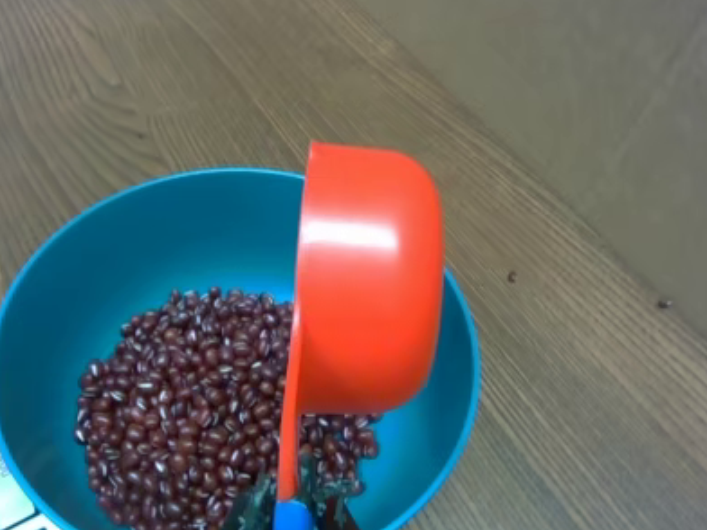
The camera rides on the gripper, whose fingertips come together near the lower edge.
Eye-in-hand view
the scoop horizontal side vs hand: right
the blue bowl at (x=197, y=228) separation from fingertips: 7 inches
the scoop ahead of fingertips along the tool axis: 1 inch
